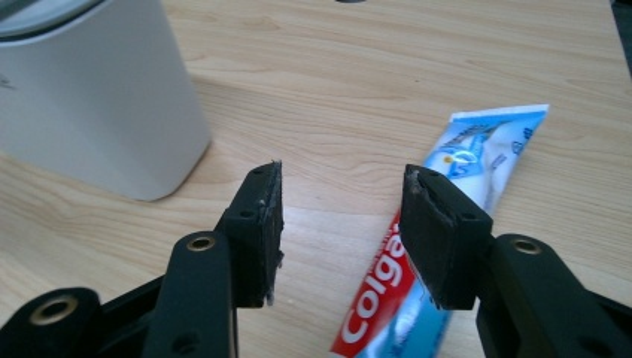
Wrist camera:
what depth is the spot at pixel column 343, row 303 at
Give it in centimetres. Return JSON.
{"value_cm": 16.3}

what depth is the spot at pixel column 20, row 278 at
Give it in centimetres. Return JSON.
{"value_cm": 17.7}

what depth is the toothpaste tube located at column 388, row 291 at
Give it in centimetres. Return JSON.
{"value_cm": 13.2}

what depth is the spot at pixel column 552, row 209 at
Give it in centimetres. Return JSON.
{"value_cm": 18.7}

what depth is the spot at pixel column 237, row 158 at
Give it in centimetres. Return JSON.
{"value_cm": 21.8}

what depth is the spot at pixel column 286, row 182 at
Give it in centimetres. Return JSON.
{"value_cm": 20.6}

